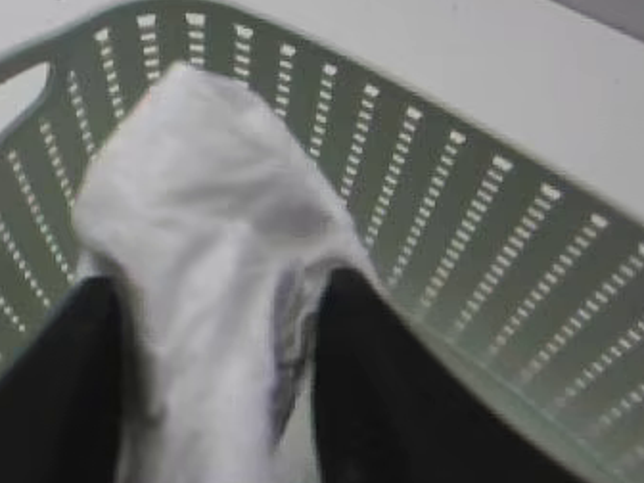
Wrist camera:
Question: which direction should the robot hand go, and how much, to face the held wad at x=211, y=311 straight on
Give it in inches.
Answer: 0.1 inches left / 0.3 inches up

